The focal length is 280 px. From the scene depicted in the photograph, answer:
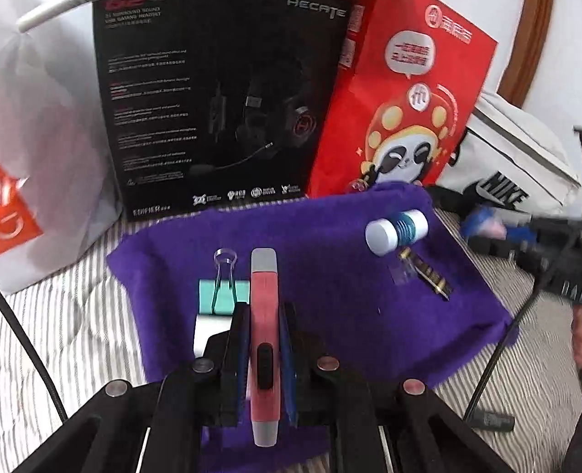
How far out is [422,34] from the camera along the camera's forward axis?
202 millimetres

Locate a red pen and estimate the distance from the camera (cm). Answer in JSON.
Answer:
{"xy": [264, 314], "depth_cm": 11.3}

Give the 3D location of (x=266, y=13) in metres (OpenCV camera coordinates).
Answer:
(-0.014, -0.171, 0.164)

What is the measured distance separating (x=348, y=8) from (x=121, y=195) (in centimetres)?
27.3

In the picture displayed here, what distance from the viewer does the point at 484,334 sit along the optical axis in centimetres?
22.2

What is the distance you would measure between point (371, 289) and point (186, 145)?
0.22 metres

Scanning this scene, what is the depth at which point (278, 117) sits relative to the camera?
243 mm

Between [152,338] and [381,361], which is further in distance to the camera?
[381,361]

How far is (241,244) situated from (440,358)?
226 mm

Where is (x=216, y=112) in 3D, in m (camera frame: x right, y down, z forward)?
(-0.061, -0.106, 0.216)

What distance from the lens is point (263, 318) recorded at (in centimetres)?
11.2

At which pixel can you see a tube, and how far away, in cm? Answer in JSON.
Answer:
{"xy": [431, 275], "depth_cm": 28.1}

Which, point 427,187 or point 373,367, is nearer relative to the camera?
point 373,367

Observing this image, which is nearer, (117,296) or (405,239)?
(117,296)

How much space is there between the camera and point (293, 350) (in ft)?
0.29

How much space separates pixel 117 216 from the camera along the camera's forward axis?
0.25 metres

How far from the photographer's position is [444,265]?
30.4cm

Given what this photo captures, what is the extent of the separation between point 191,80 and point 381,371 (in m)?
0.28

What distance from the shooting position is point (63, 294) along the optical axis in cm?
19.4
